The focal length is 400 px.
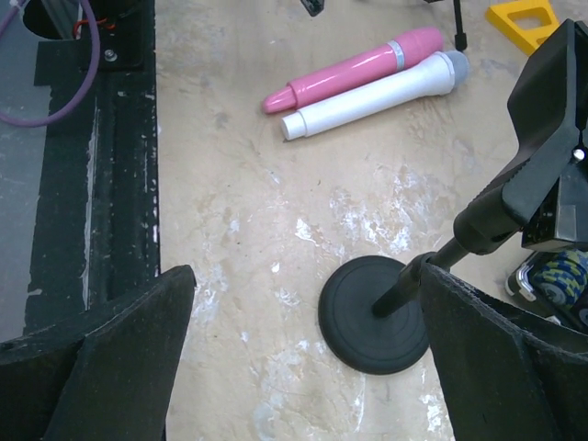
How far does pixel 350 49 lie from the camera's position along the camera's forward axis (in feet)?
1.67

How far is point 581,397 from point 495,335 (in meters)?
0.03

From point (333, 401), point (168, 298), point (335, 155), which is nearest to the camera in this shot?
point (168, 298)

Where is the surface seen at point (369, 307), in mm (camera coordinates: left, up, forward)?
(-70, -80, 363)

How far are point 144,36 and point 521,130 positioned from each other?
1.547 feet

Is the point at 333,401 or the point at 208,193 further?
the point at 208,193

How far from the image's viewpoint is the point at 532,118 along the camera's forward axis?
0.468 feet

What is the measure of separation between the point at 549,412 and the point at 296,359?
0.996ft

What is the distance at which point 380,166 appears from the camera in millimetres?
441

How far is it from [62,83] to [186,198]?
7.89 inches

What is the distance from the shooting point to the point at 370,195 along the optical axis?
42.6 cm

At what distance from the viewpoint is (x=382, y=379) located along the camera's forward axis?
13.81 inches

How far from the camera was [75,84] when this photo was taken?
0.45 metres

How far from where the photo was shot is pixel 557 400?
0.214 feet

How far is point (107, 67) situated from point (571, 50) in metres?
0.47

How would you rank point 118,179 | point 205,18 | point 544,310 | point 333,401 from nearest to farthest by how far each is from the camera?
1. point 333,401
2. point 544,310
3. point 118,179
4. point 205,18

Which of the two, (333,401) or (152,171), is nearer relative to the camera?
(333,401)

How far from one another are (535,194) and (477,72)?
1.507 ft

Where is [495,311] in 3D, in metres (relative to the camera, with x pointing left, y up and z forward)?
(-0.050, -0.023, 0.096)

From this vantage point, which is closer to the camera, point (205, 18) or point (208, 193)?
point (208, 193)

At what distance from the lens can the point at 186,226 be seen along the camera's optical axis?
0.40 metres

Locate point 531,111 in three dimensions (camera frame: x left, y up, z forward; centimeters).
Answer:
(-8.8, 4.1, 14.5)

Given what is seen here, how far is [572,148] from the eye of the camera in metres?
0.12
